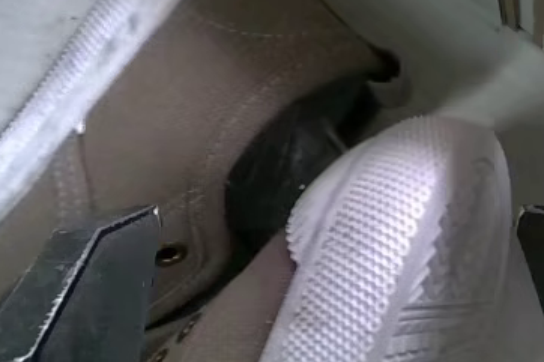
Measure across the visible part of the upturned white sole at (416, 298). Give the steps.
True size ≈ 3.5 cm
Endpoints: (296, 267), (492, 318)
Size in pixels = √((492 − 296)² + (318 − 267)²) = 203 px
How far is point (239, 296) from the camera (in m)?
0.109
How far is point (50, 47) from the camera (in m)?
0.130
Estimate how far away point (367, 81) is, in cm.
13.0
